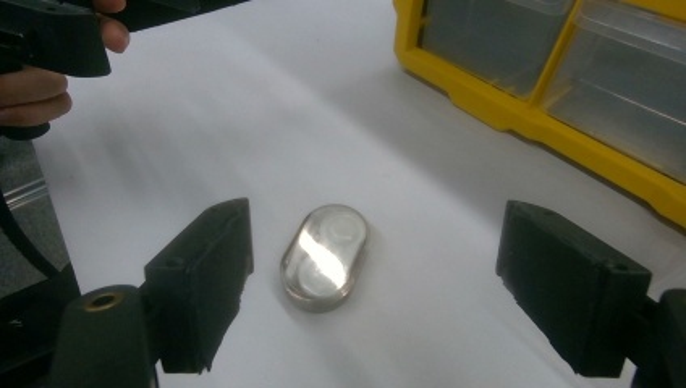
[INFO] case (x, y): (326,256)
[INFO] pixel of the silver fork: not visible
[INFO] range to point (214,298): 7.3 cm
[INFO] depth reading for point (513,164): 26.1 cm
